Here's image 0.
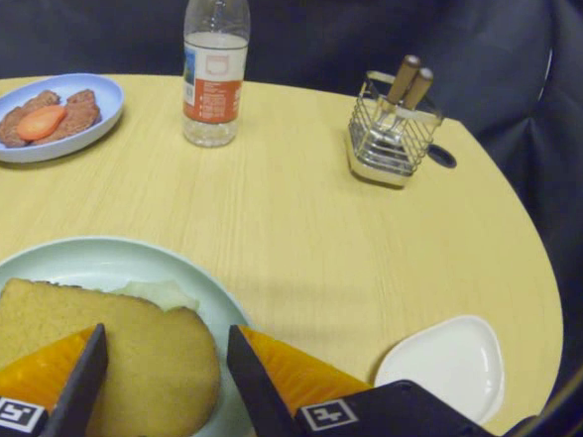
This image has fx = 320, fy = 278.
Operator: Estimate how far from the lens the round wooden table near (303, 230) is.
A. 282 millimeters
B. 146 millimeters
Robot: A
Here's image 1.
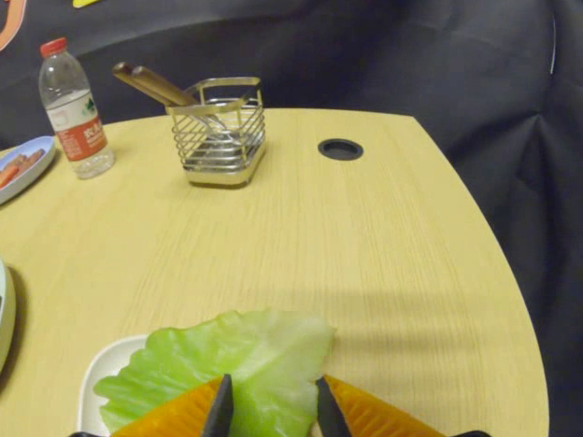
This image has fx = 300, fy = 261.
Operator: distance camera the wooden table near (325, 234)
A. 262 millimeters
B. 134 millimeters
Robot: A
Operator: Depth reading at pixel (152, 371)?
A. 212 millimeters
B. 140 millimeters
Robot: B
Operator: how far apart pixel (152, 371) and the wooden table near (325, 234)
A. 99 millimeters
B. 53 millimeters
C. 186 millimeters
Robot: C
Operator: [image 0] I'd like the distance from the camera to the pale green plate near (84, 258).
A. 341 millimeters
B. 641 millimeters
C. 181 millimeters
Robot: C
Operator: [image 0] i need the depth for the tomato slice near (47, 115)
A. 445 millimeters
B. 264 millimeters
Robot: B
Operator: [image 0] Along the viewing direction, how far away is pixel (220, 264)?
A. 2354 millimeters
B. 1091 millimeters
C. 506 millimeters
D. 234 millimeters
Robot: D
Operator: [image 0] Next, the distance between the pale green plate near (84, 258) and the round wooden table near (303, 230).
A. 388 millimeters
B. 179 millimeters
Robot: B
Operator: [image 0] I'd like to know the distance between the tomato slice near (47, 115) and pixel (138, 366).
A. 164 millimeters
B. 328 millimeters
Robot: B
